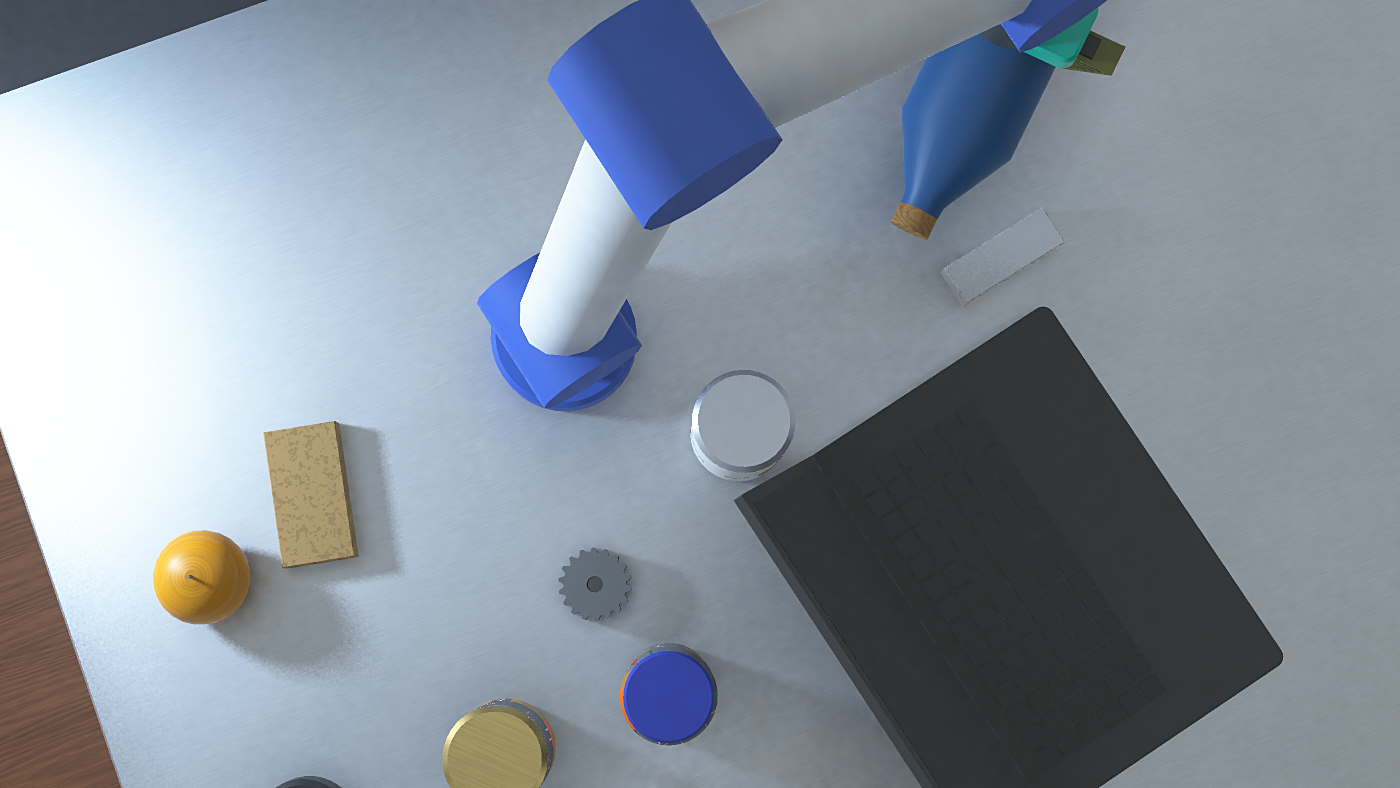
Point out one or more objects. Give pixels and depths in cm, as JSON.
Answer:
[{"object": "bottle", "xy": [963, 124], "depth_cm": 142.8}, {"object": "laptop", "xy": [1011, 574], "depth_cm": 152.6}]

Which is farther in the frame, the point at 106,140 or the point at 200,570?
the point at 106,140

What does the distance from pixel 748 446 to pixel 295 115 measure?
451mm

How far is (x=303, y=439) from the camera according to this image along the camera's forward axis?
1.520m

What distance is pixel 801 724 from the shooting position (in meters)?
1.525

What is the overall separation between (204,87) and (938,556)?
673 mm

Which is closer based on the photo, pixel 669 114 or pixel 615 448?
pixel 669 114

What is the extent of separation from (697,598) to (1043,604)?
262 millimetres

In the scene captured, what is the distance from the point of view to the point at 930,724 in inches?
54.84

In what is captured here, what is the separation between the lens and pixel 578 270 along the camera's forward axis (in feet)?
4.008

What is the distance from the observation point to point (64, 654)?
2.344 m

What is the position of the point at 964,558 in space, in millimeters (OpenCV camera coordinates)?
(200, 125, 1527)

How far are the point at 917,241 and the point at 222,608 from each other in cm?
59.4

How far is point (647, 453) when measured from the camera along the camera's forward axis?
1544 mm

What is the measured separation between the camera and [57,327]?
1.546m

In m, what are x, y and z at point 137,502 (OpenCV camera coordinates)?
(-0.428, 0.083, 1.534)

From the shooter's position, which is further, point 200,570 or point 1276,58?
point 1276,58

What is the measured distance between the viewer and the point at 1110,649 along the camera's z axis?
1522 mm
